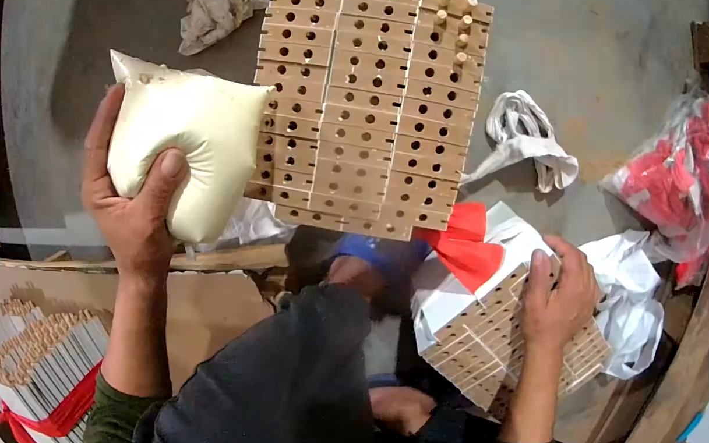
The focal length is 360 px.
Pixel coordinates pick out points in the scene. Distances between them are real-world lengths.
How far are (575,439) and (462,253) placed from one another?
825 mm

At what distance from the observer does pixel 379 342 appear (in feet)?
1.928

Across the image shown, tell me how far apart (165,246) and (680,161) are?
629 millimetres

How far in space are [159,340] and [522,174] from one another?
48.8cm

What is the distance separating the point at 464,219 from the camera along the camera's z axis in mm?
359

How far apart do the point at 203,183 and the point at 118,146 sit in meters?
0.062

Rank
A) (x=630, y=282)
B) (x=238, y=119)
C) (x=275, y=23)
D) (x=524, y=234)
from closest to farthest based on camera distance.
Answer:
1. (x=238, y=119)
2. (x=275, y=23)
3. (x=524, y=234)
4. (x=630, y=282)

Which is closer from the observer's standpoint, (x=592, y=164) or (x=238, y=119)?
(x=238, y=119)

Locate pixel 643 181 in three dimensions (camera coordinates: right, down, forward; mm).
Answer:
(427, -51, 399)

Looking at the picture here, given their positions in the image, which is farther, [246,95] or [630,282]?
[630,282]

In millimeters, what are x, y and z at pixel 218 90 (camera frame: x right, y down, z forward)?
(-85, -81, 201)

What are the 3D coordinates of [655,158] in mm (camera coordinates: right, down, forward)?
(445, -84, 383)

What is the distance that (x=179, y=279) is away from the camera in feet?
1.440

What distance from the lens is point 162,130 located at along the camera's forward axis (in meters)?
0.183

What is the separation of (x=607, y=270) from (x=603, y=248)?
0.048 m

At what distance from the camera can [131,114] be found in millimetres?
177

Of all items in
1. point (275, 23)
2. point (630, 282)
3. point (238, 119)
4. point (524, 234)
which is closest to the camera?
point (238, 119)

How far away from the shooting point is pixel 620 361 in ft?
1.826

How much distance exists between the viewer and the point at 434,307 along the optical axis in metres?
0.400

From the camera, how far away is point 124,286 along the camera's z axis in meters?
0.232

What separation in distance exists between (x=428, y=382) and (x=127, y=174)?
589mm

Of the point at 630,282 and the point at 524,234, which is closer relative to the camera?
the point at 524,234

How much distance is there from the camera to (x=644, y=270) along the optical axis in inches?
17.34
